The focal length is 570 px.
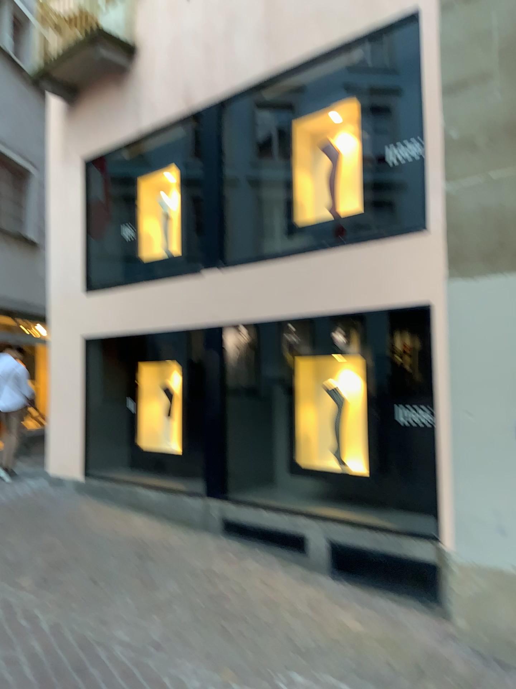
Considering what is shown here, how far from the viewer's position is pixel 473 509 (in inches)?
144

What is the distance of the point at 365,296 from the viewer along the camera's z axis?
445cm

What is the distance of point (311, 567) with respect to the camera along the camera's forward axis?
4.64 metres

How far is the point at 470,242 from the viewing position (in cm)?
382

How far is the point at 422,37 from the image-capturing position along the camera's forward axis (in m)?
4.25

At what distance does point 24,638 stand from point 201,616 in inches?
44.7

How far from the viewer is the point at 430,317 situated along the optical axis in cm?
393

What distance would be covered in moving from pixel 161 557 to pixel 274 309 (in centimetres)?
234

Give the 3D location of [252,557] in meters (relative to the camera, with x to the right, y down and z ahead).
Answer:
(-0.04, 1.88, 4.89)

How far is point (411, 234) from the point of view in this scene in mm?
4262

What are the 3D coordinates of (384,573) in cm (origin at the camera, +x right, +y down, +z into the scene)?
(96, 177, 428)

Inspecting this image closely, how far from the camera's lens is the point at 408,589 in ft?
13.7

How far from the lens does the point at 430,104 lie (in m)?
4.12

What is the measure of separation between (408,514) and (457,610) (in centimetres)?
89

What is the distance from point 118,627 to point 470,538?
236cm

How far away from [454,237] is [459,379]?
0.96 metres

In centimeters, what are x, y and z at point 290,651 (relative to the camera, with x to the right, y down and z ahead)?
(21, 194, 352)
